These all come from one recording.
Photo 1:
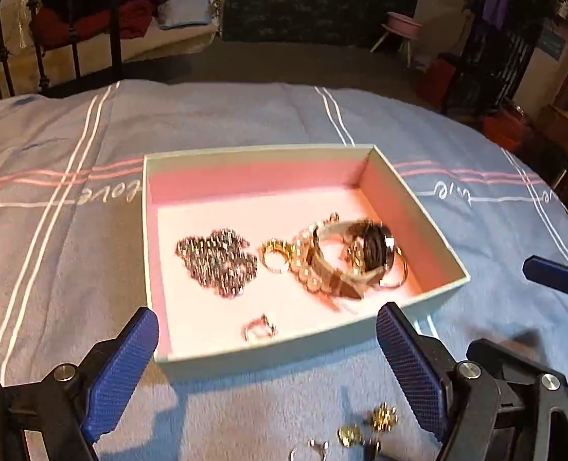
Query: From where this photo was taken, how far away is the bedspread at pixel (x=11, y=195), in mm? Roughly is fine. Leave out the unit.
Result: 234
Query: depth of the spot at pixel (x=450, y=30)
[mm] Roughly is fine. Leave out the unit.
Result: 2150
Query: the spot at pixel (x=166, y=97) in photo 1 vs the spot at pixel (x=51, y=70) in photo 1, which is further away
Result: spot at pixel (x=51, y=70) in photo 1
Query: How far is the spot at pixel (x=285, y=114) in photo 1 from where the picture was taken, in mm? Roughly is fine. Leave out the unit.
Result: 380
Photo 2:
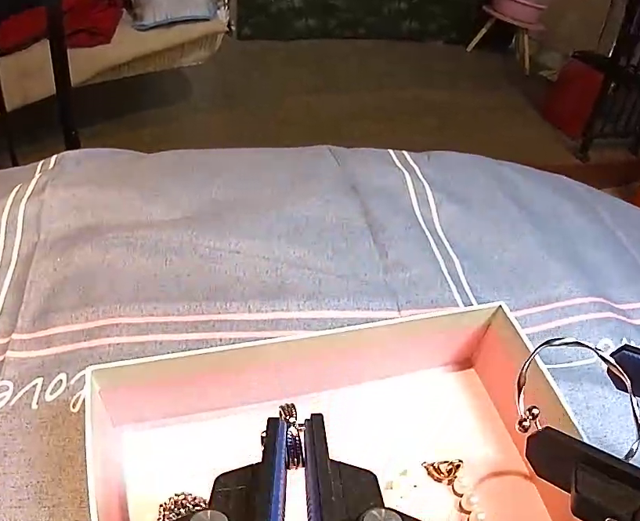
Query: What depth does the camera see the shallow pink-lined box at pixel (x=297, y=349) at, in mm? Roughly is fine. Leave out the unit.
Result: 205
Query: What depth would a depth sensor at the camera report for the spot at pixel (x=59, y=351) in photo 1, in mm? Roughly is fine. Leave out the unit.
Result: 155
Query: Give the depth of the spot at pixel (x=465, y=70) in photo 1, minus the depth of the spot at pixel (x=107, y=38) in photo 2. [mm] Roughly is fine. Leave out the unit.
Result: 441
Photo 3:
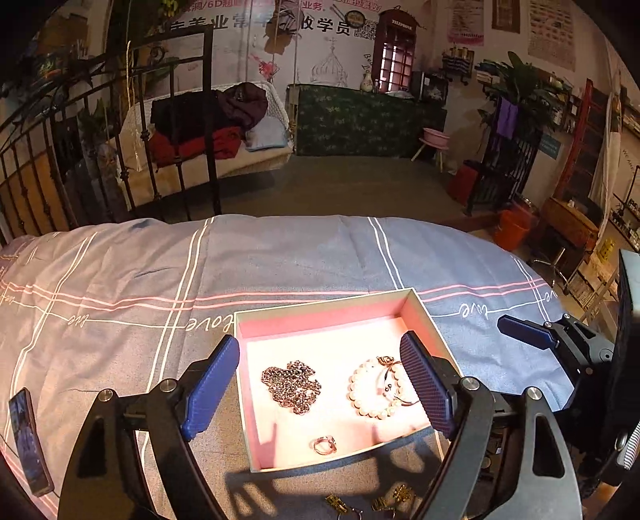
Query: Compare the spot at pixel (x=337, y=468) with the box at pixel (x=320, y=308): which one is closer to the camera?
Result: spot at pixel (x=337, y=468)
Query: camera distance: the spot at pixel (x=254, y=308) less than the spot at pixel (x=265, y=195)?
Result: yes
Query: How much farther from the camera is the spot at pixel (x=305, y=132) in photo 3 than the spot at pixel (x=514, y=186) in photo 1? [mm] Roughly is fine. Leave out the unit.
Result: 1718
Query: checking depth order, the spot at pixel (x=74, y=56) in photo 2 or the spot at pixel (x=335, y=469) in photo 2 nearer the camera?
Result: spot at pixel (x=335, y=469) in photo 2
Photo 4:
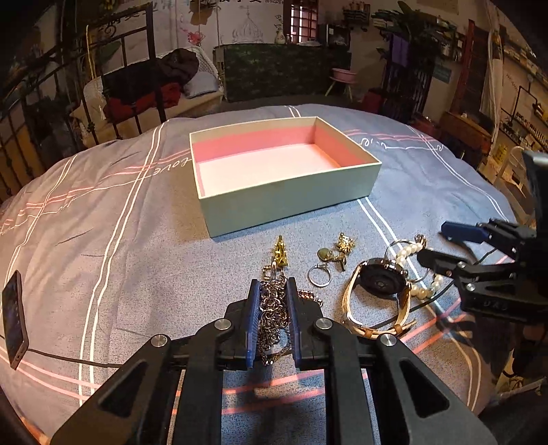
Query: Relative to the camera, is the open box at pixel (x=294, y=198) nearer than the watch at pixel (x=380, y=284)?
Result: no
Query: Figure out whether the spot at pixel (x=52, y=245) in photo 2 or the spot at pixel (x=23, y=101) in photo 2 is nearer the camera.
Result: spot at pixel (x=52, y=245) in photo 2
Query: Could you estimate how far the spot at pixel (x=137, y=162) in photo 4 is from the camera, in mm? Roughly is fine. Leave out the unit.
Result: 323
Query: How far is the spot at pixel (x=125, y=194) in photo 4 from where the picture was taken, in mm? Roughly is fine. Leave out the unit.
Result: 263
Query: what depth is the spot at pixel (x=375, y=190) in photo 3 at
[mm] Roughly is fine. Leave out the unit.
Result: 1808
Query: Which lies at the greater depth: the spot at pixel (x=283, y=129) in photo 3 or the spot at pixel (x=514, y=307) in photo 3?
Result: spot at pixel (x=283, y=129) in photo 3
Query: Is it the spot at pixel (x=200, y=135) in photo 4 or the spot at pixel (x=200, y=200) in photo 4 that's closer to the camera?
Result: spot at pixel (x=200, y=200) in photo 4
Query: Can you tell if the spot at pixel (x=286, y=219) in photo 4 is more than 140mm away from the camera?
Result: yes
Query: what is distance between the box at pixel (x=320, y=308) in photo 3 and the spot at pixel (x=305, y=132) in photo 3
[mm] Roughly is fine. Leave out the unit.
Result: 2294
